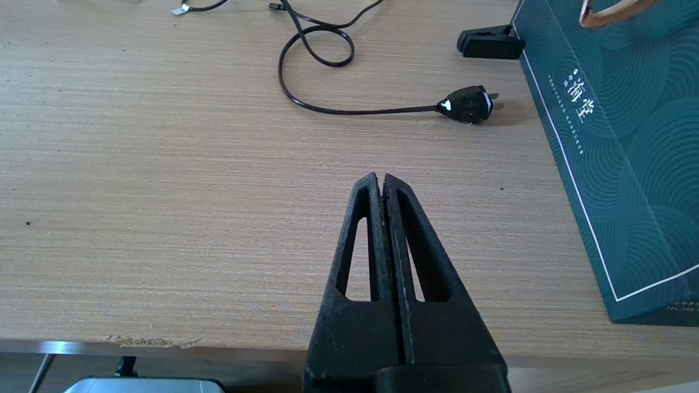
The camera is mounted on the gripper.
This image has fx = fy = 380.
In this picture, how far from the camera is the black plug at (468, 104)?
0.334 m
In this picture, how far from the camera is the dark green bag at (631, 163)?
0.251 m
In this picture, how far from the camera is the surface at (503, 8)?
0.439 m
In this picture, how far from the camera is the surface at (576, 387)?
0.301 m
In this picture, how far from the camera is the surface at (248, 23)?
0.406 m
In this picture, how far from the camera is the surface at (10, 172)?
0.304 m
